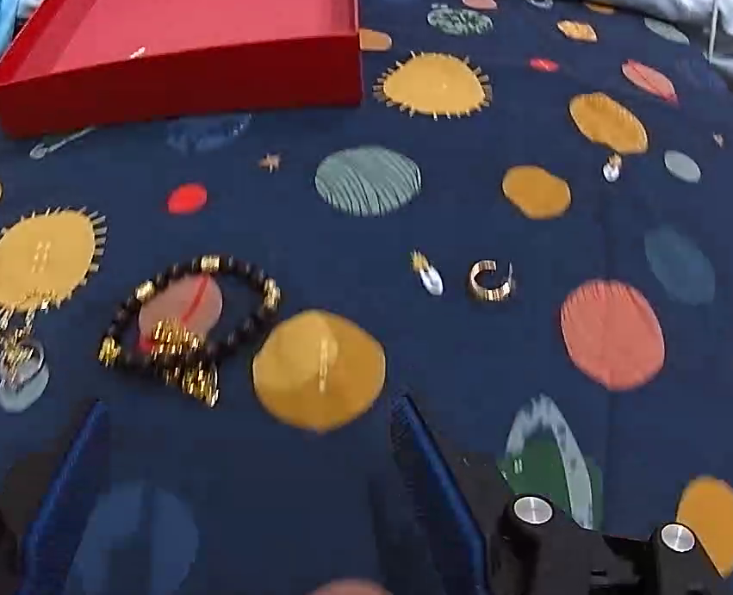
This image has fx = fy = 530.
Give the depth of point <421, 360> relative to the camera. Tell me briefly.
About 0.19 m from the camera.
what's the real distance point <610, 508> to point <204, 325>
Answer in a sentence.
My estimate is 0.16 m.
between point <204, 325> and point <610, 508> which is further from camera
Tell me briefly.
Looks like point <204, 325>.
